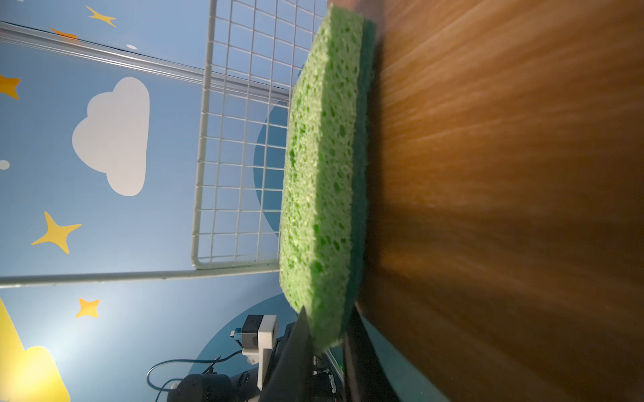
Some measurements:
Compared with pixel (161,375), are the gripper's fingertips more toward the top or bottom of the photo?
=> top
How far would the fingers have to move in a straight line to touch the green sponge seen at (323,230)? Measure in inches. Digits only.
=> 1.5
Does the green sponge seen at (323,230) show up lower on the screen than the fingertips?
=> no
